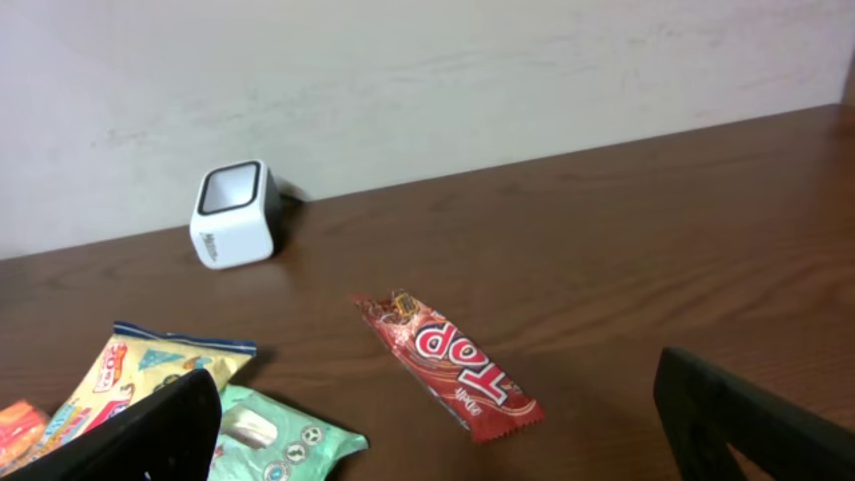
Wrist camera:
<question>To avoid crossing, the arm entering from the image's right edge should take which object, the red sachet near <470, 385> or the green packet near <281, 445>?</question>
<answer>the red sachet</answer>
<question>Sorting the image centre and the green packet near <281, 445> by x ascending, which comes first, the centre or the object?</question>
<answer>the object</answer>
